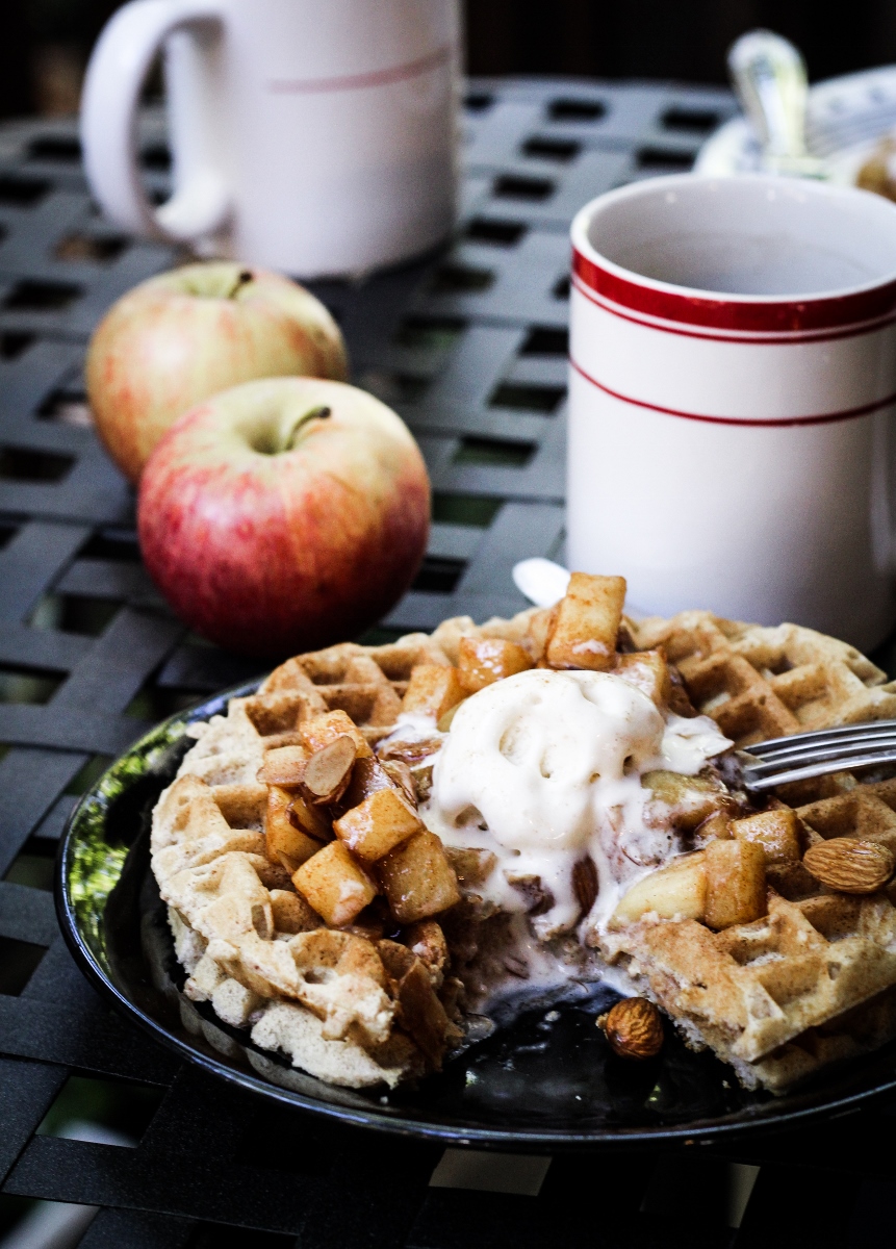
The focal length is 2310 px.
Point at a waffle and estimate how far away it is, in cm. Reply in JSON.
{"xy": [260, 897], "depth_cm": 48.6}
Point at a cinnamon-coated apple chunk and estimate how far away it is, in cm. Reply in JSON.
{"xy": [587, 623], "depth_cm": 52.9}
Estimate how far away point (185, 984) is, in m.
0.486
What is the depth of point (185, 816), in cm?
51.6
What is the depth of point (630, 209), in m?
0.602
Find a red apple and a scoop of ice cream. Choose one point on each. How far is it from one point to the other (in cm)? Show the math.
Red apple: at (285, 514), depth ≈ 60.2 cm
Scoop of ice cream: at (561, 779), depth ≈ 49.9 cm
Difference in the image plane ≈ 9.1 cm
Depth difference = 60.2 − 49.9 = 10.3 cm
Distance = √(difference in the image plane² + depth difference²) = √(9.1² + 10.3²) = 13.7 cm
